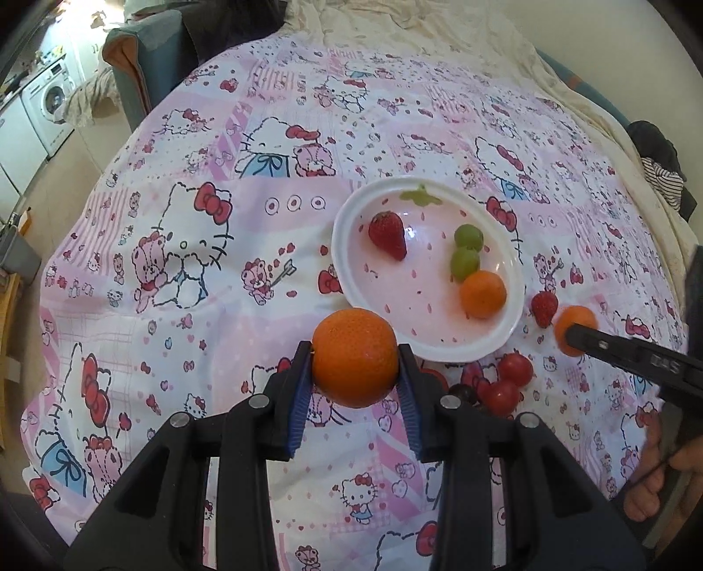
**Suppose a robot must pull the small orange at (482, 293), not push it, so it lines up with the image centre. Which side of the small orange at (482, 293) should the gripper hold, right or left?**
left

**Suppose the small orange at (482, 293) and a cup placed at the exact middle of the image trade positions. Which way does the small orange at (482, 293) travel, right or left?**
left

